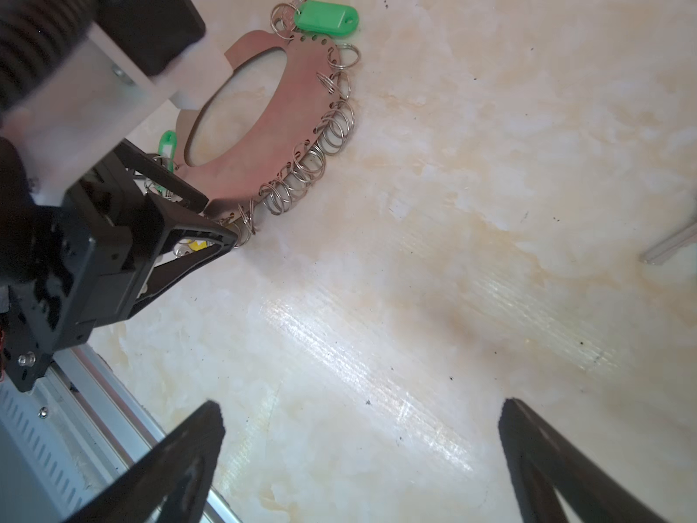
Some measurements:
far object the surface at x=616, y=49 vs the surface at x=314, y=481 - the surface at x=314, y=481
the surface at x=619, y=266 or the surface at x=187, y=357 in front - the surface at x=619, y=266
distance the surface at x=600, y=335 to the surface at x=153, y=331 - 12.4 inches
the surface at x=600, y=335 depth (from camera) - 5.8 inches
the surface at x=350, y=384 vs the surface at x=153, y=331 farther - the surface at x=153, y=331
